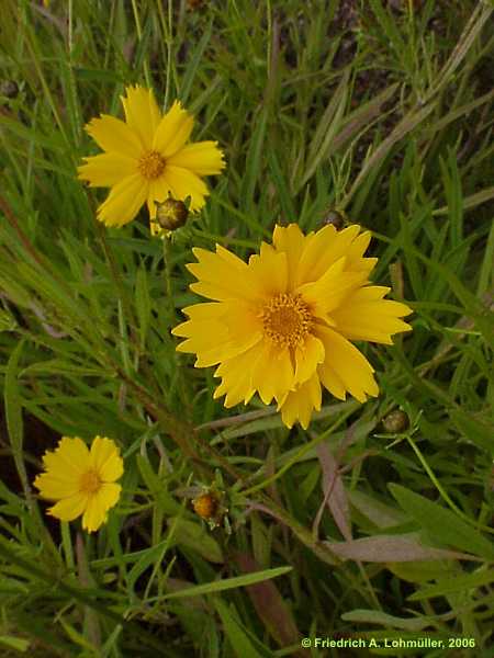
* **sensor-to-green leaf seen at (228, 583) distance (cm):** 29.0
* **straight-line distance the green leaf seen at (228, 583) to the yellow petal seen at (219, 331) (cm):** 6.6
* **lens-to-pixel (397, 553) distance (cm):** 28.5
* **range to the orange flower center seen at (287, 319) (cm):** 27.1
